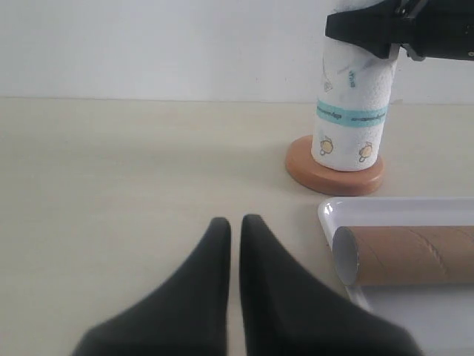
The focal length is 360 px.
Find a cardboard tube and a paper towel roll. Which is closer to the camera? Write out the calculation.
Cardboard tube: pixel (387, 255), depth ~ 29.9 cm
Paper towel roll: pixel (358, 78), depth ~ 37.4 cm
Depths: 29.9 < 37.4
Closer to the camera: cardboard tube
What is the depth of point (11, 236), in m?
0.371
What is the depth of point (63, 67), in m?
0.633
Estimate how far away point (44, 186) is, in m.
0.443
